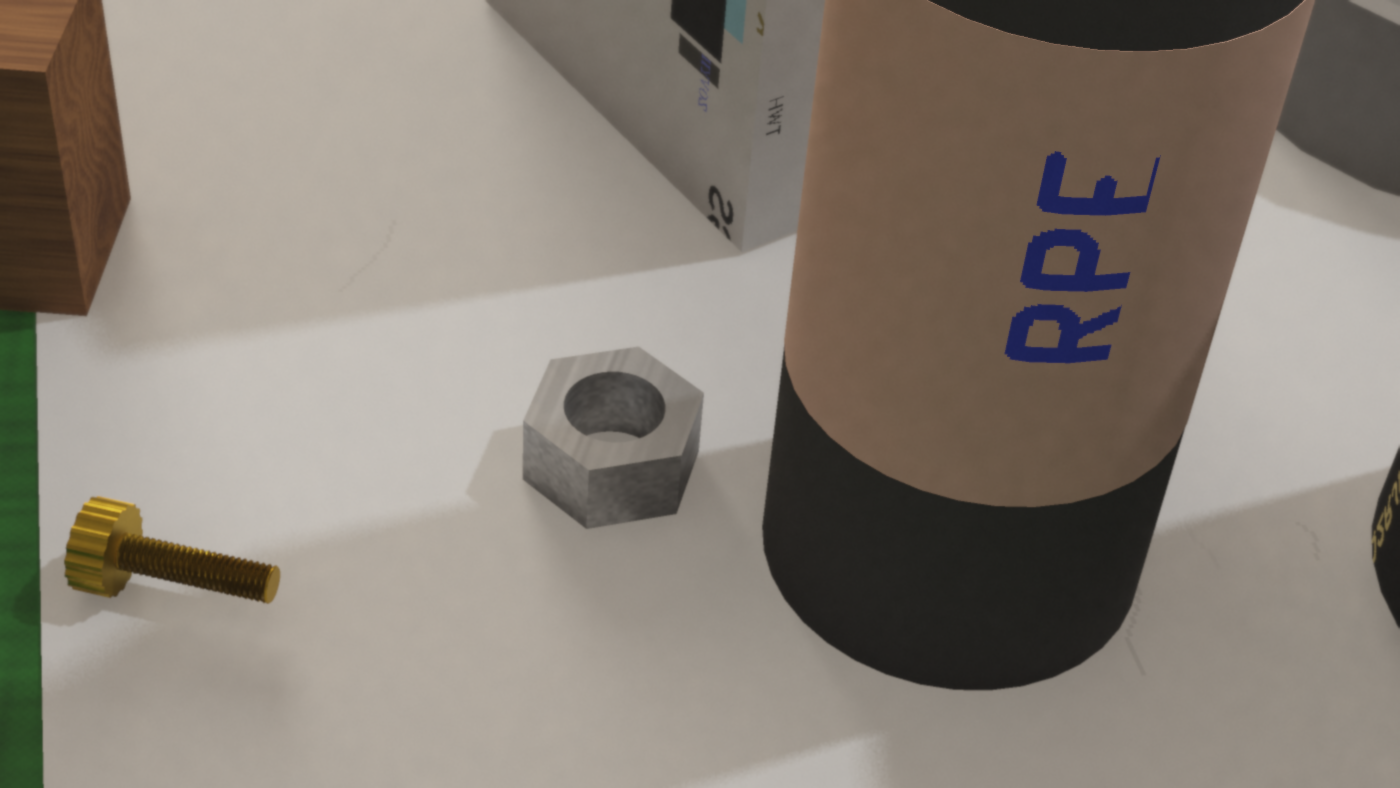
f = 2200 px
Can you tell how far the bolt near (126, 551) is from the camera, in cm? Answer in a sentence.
The photo places the bolt near (126, 551) at a depth of 32.6 cm.
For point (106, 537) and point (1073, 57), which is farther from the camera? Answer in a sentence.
Comparing point (1073, 57) and point (106, 537), the more distant object is point (106, 537).
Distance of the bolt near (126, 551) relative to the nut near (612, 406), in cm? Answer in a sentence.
Measured in 3D, the distance from the nut near (612, 406) to the bolt near (126, 551) is 8.1 cm.
